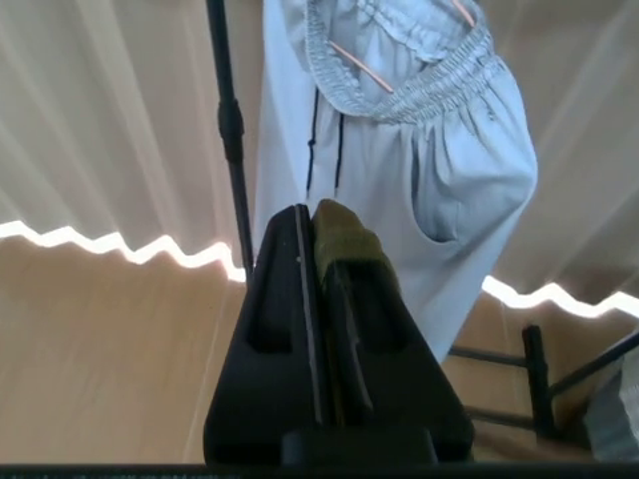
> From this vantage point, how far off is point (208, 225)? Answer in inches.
Roughly 46.5 in.
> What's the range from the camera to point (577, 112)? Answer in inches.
It's 30.5 in away.
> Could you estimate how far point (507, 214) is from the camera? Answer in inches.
It's 15.2 in away.
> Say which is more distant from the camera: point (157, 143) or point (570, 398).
Point (570, 398) is further away.
